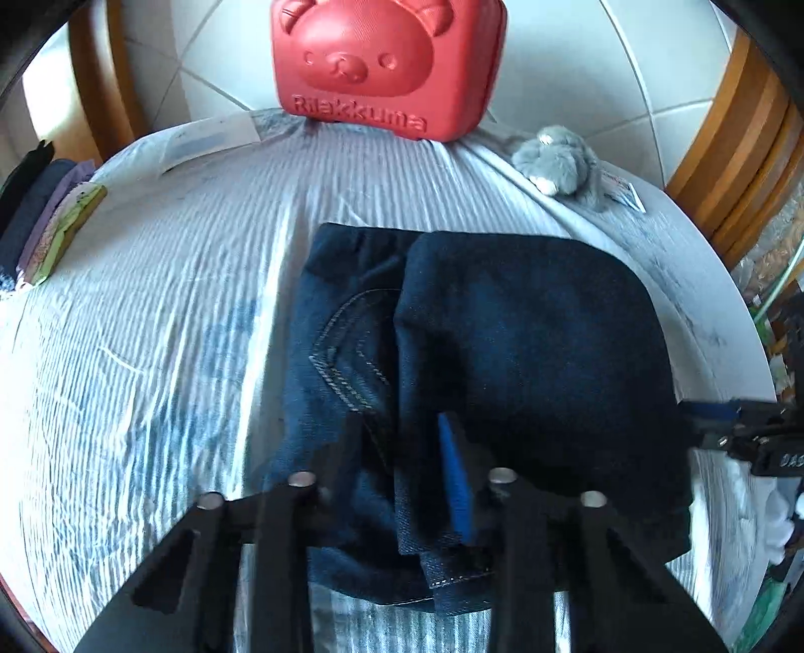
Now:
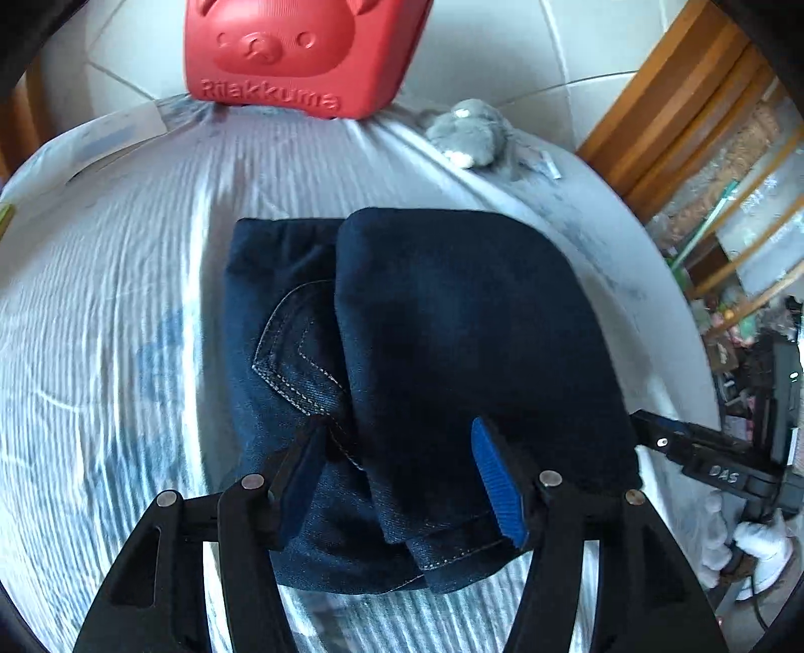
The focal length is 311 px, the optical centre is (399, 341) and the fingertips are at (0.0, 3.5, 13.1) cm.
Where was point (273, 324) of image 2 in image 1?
[338, 321]
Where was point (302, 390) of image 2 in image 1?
[353, 385]
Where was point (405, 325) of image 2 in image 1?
[460, 337]
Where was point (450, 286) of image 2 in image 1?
[515, 304]
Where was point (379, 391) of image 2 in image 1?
[423, 398]
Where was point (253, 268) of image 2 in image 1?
[329, 270]
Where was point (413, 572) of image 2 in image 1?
[425, 589]
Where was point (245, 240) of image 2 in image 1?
[325, 243]
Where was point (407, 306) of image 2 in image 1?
[466, 319]
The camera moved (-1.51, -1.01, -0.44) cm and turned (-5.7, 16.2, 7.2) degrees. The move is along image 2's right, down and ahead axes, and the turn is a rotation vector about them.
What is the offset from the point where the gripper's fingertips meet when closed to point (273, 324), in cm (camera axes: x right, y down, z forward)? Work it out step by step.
In image 1: (338, 321)
Lens distortion: too large to triangulate
Estimated depth ≈ 14.3 cm
Right of the camera ≈ -6.2 cm
Down from the camera ≈ -0.8 cm
From the fingertips = (right, down, depth) − fingertips = (-6.2, -0.8, 14.3) − (0.0, 3.5, 13.1) = (-6.2, -4.3, 1.2) cm
Would closing now pinch that exact spot? no
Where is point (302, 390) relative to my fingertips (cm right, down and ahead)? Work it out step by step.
In image 1: (353, 385)
Lens distortion: small
With the camera's turn undone = (353, 385) rotated by (5.7, -16.2, -7.2) degrees = (262, 368)
Shift in x = 262 − 302 = -40 px
Pixels from centre = 262 − 399 = -137 px
Depth = (focal length × move right − pixels from centre × move ahead) / shift = (311 × (-1.51) − (-137) × (-0.44)) / (-40) = (-469.61 − 60.28) / (-40) = -529.89 / (-40) = 13.2 cm
Right of the camera ≈ -4.3 cm
Down from the camera ≈ 2.2 cm
From the fingertips = (right, down, depth) − fingertips = (-4.3, 2.2, 13.2) − (0.0, 3.5, 13.1) = (-4.3, -1.3, 0.1) cm
Would closing now pinch that exact spot? maybe
